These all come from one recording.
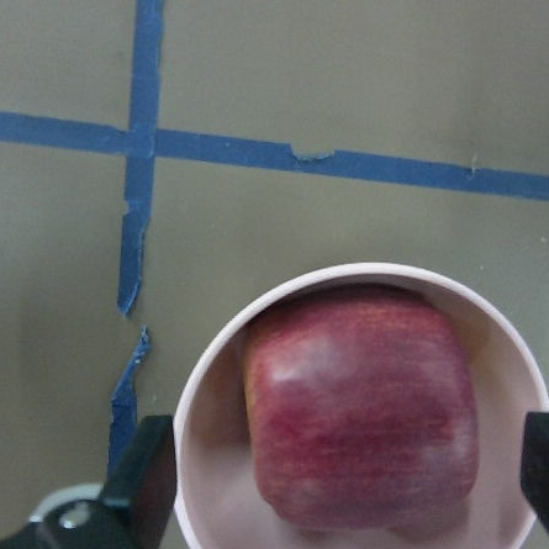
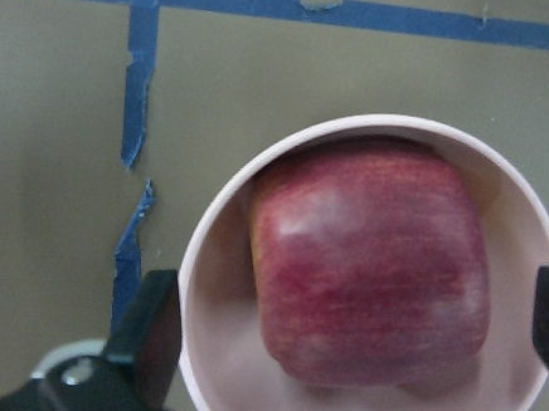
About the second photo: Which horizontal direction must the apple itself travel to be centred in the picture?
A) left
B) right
A)
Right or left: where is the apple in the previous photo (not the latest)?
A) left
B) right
B)
